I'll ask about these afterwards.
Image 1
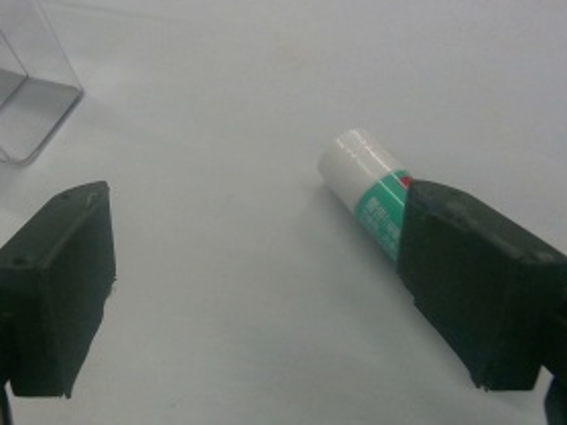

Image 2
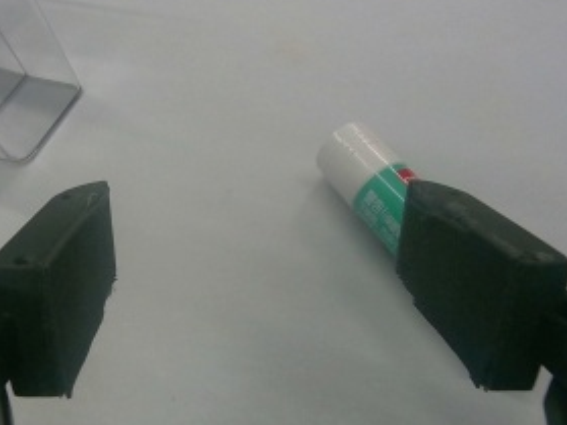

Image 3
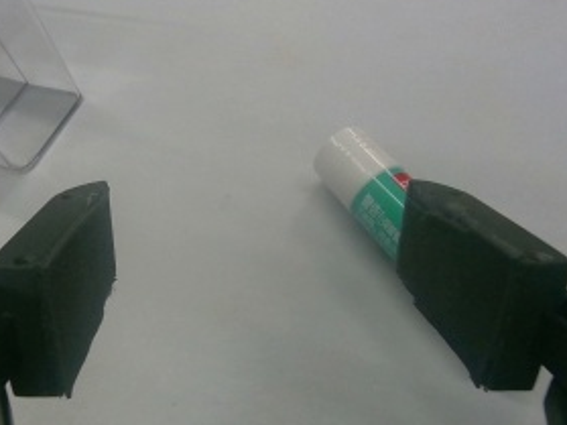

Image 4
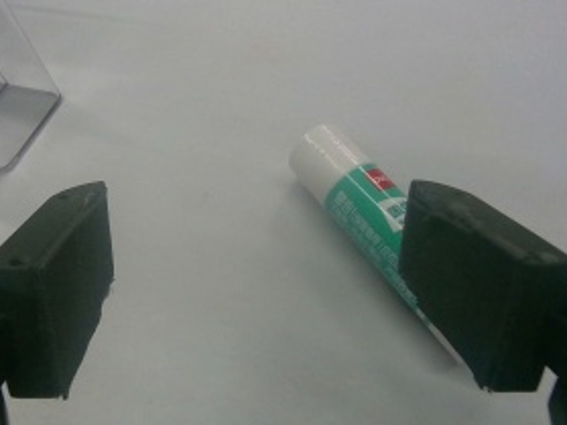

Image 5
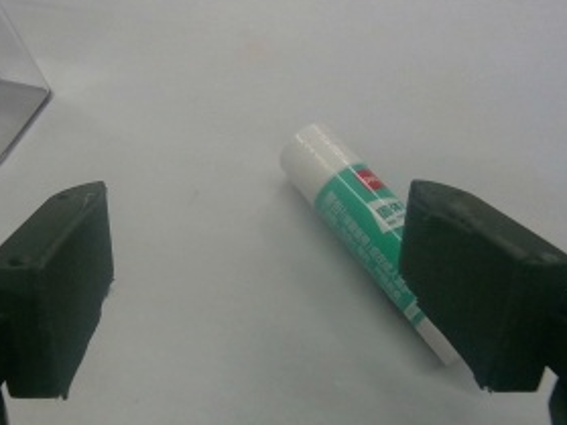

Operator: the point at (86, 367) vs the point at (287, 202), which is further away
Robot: As for the point at (86, 367) and the point at (287, 202), the farther away is the point at (287, 202).
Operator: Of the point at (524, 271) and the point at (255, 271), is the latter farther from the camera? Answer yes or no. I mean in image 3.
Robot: Yes
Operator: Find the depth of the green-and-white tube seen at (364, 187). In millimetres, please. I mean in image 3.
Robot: The green-and-white tube seen at (364, 187) has a depth from the camera of 167 mm.
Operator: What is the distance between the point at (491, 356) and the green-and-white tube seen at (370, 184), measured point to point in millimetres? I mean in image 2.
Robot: The distance separating the point at (491, 356) and the green-and-white tube seen at (370, 184) is roughly 92 mm.
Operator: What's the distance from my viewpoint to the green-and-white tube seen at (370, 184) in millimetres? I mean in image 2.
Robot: The camera depth at the green-and-white tube seen at (370, 184) is 166 mm.
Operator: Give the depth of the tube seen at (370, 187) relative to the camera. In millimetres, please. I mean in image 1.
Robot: Relative to the camera, the tube seen at (370, 187) sits at a depth of 166 mm.
